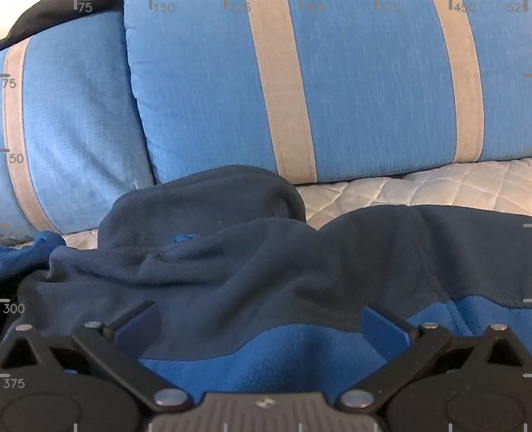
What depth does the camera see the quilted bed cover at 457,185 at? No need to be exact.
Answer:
12 inches
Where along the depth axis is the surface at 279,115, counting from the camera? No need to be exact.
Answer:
13 inches
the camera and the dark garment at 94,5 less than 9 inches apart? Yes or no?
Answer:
No
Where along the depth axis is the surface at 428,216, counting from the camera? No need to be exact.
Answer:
9 inches
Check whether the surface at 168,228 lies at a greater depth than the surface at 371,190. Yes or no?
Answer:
No
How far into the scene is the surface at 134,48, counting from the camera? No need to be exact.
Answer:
13 inches
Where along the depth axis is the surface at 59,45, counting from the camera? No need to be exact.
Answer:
13 inches
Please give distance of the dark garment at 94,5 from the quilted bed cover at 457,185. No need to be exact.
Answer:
20 inches
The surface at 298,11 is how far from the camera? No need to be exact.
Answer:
12 inches
